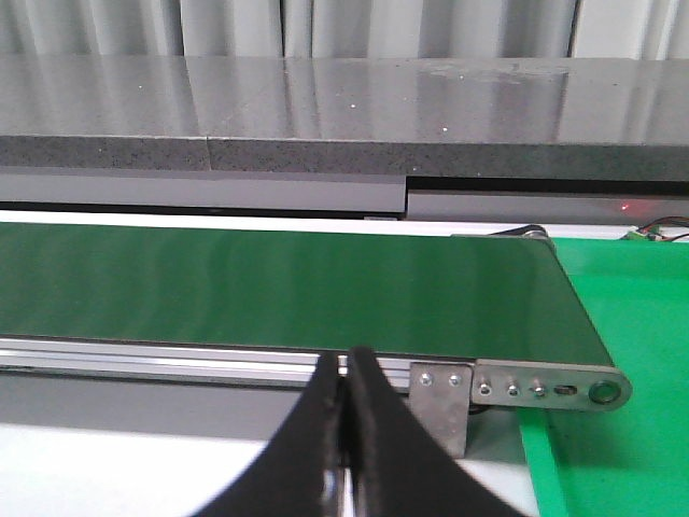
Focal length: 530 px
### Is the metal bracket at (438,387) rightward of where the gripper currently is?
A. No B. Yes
B

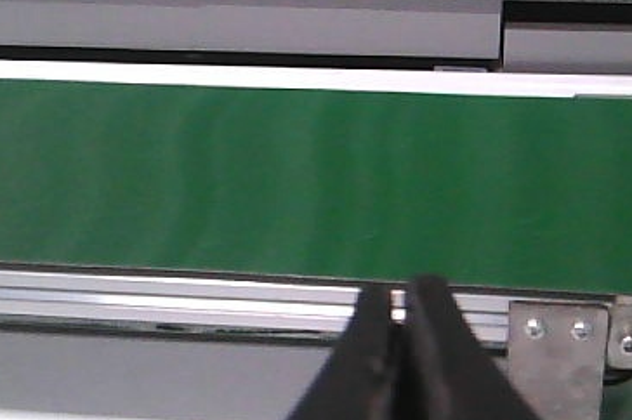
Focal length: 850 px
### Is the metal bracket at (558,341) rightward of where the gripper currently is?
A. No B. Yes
B

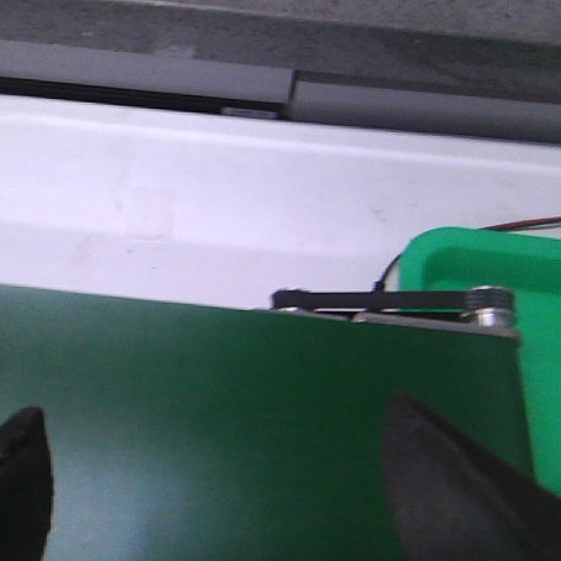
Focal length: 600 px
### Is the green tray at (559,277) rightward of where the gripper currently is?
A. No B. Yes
B

